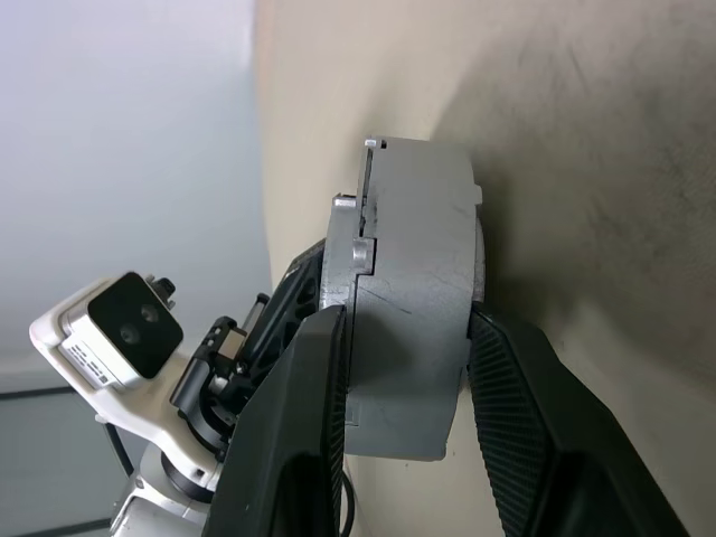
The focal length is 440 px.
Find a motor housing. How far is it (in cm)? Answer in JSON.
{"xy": [410, 297], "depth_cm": 9.1}
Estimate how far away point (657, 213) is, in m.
0.08
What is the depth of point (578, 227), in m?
0.10
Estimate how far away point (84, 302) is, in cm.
17.2
